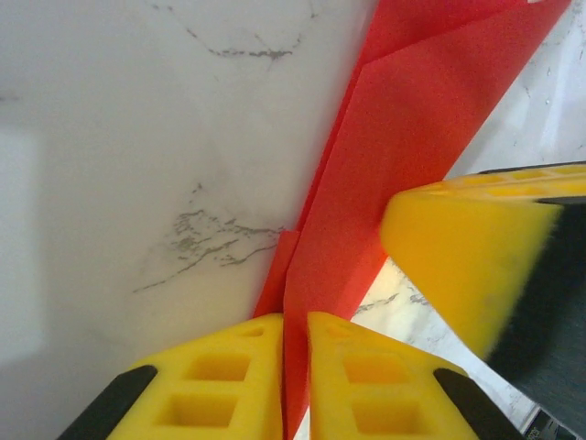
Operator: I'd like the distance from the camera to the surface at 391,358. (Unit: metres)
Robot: 0.068 m
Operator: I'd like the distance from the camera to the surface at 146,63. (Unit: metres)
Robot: 0.058 m
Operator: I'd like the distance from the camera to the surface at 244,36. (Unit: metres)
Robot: 0.067 m
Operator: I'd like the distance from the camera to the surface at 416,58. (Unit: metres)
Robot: 0.093 m
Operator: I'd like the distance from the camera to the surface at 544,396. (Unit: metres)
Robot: 0.070 m
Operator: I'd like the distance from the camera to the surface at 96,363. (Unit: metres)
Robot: 0.064 m
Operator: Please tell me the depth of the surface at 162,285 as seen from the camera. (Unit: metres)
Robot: 0.069 m
